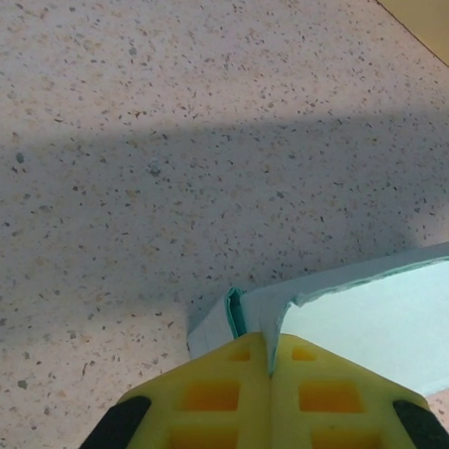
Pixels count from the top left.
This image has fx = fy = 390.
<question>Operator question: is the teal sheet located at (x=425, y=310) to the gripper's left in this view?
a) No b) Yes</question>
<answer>a)</answer>
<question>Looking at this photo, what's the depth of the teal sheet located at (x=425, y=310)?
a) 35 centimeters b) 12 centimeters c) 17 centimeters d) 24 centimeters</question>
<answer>b)</answer>
